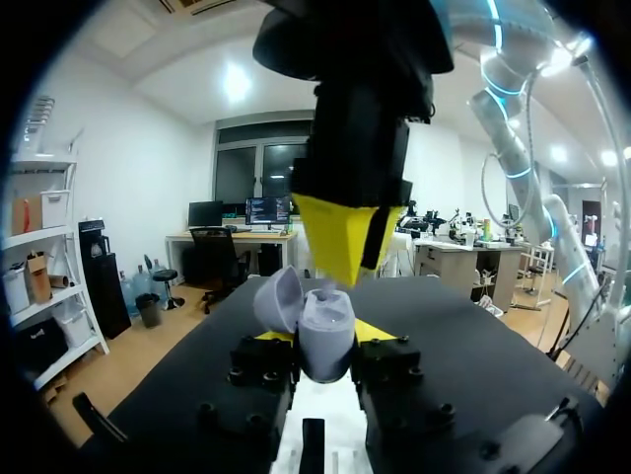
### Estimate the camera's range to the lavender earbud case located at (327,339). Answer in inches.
approximately 3.2 inches

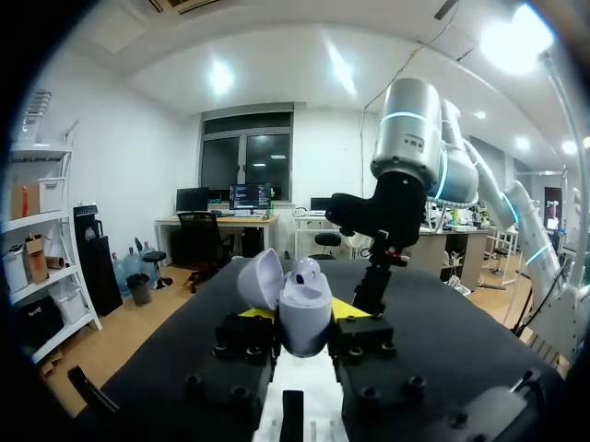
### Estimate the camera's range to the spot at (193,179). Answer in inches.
approximately 113.7 inches

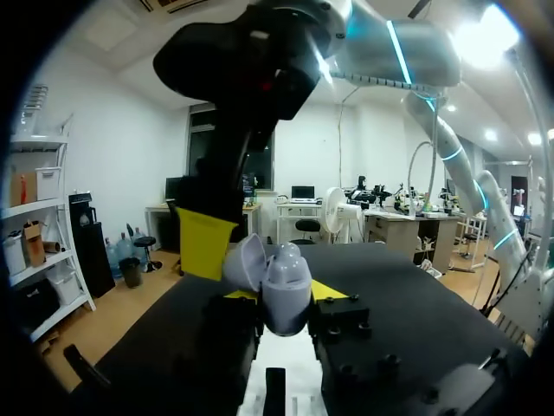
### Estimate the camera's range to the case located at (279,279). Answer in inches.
approximately 3.3 inches

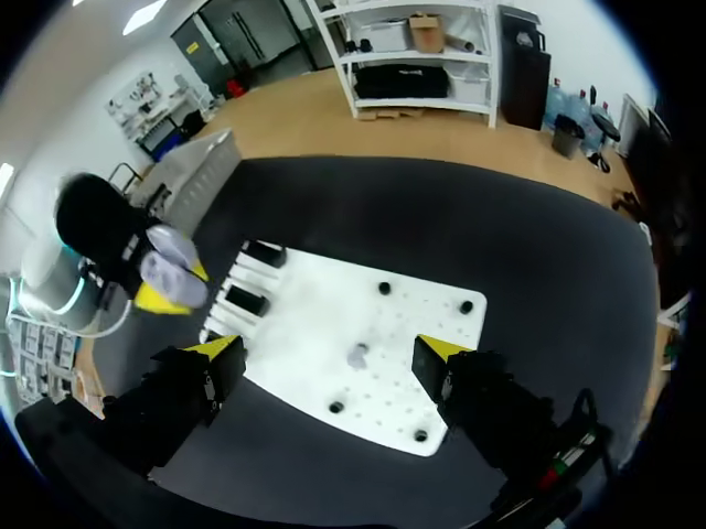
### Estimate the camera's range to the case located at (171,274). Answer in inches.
approximately 4.7 inches

